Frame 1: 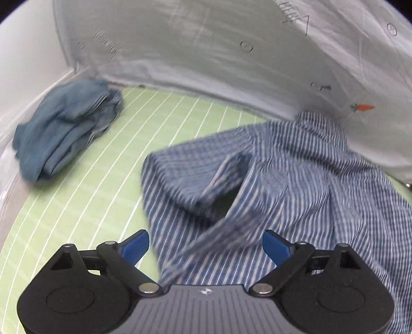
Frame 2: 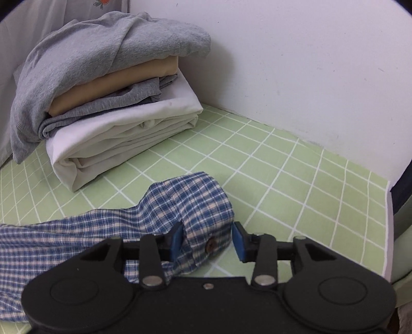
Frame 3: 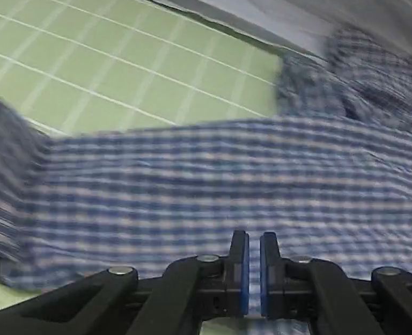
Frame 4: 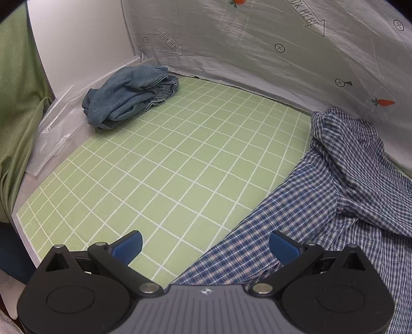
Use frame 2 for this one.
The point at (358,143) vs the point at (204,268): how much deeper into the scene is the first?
Depth difference is 0.074 meters.
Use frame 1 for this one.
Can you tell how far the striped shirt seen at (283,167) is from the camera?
About 0.346 meters from the camera.
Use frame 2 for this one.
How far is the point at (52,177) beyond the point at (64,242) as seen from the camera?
The point at (52,177) is farther by 0.077 meters.
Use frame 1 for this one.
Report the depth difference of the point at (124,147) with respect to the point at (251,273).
0.109 meters farther.
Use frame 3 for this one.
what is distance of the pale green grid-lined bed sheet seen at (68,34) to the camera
It's 0.331 meters away.
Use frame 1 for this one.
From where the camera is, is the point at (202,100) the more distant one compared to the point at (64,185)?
Yes.
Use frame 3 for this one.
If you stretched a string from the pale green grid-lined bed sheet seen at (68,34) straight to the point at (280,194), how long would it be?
Best guess: 0.231 meters.
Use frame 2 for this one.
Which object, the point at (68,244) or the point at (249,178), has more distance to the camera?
I'd go with the point at (249,178).
